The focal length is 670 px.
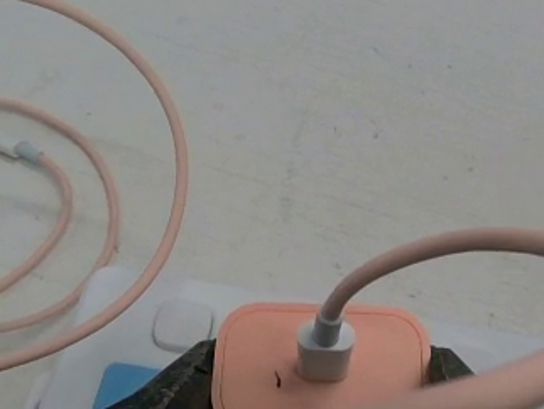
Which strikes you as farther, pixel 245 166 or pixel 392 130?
pixel 392 130

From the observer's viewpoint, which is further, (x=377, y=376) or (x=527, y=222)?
(x=527, y=222)

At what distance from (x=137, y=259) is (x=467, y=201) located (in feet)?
0.430

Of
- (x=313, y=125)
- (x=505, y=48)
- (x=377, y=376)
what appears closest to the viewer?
(x=377, y=376)

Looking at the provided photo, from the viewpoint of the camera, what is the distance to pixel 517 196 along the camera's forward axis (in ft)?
0.889

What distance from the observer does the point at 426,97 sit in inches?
12.06

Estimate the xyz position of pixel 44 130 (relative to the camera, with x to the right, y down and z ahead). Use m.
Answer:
(-0.086, -0.027, 0.271)

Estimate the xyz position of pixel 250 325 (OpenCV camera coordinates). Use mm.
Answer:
(-4, 24, 134)

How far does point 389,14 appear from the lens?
34.4cm

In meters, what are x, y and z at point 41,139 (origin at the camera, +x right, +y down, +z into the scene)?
(-0.087, -0.024, 0.268)

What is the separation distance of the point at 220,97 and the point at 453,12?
141 mm

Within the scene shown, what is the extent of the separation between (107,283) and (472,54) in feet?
0.702

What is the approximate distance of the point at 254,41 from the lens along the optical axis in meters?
0.319

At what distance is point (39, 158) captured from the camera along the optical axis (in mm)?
260

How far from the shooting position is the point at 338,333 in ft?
0.399

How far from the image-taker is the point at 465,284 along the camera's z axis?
240 mm

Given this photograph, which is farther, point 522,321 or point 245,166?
point 245,166

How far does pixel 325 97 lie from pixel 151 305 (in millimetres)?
143

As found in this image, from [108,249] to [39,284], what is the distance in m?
0.025

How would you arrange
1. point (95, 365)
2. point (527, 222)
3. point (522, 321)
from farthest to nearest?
1. point (527, 222)
2. point (522, 321)
3. point (95, 365)

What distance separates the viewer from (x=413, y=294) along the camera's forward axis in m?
0.235

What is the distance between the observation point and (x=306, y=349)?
121mm

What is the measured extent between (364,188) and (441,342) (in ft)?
0.304
